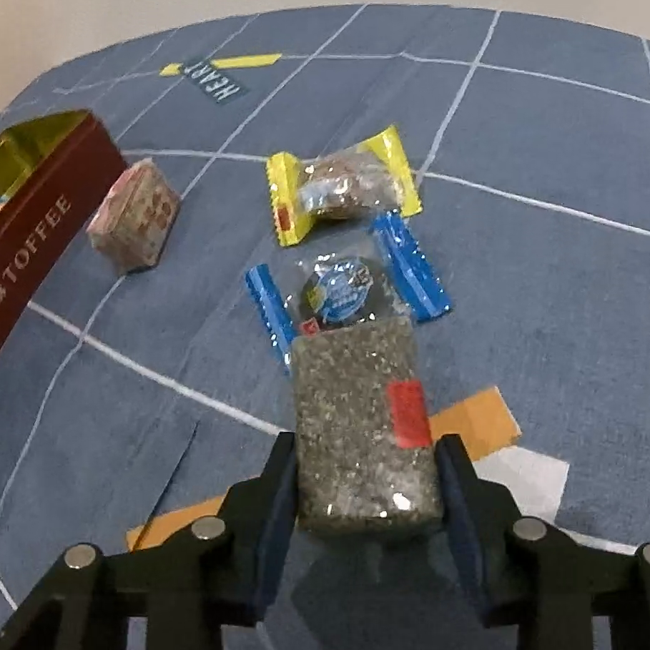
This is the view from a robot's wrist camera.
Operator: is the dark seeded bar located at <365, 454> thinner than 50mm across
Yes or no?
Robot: Yes
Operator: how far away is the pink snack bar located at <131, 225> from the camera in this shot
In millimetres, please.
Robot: 176mm
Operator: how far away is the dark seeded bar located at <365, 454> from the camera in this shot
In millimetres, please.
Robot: 102mm
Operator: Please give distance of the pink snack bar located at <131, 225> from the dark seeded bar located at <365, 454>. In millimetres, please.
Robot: 151mm
